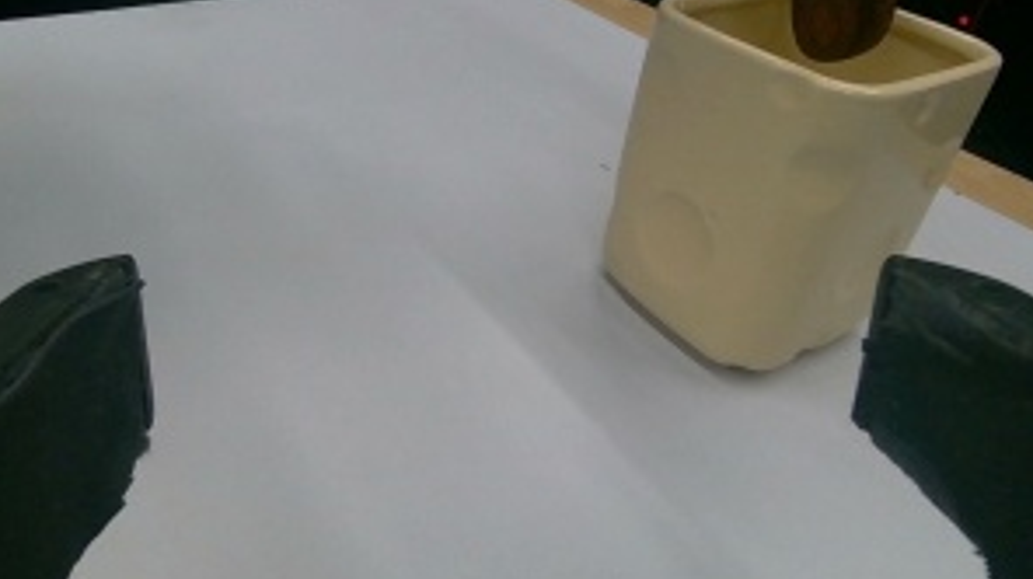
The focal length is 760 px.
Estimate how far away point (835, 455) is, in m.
0.234
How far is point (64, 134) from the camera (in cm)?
36.6
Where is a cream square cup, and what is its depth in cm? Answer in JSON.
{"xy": [790, 151], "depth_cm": 20.9}
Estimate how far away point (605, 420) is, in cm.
24.2
